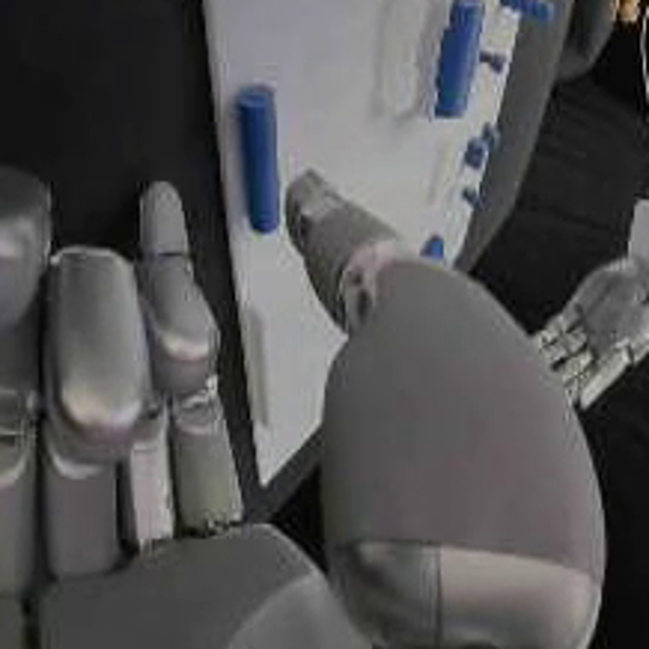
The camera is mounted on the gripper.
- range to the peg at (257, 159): 15 cm
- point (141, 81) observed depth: 12 cm
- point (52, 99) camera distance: 10 cm
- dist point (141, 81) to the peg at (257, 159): 5 cm
